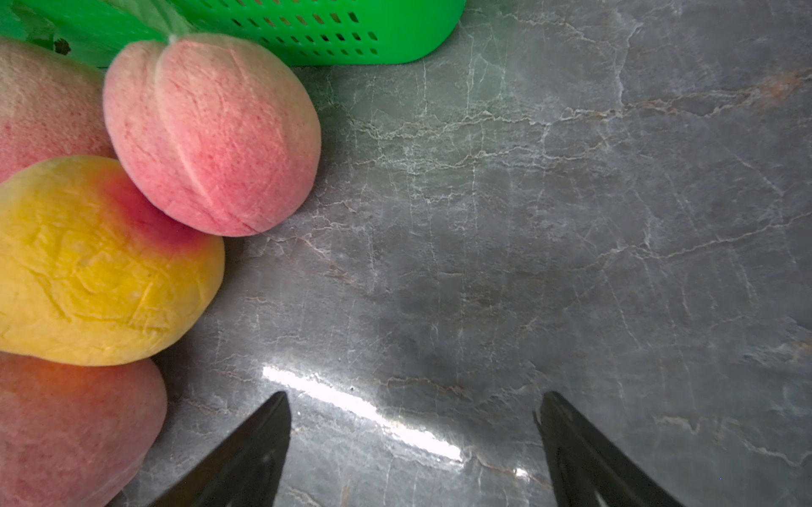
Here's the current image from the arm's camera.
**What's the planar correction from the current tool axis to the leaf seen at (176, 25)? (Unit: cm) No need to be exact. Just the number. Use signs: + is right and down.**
-8, -11

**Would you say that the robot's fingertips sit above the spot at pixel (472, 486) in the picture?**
yes

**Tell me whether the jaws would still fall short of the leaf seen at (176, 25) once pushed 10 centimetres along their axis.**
no

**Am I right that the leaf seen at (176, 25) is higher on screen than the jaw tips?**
yes

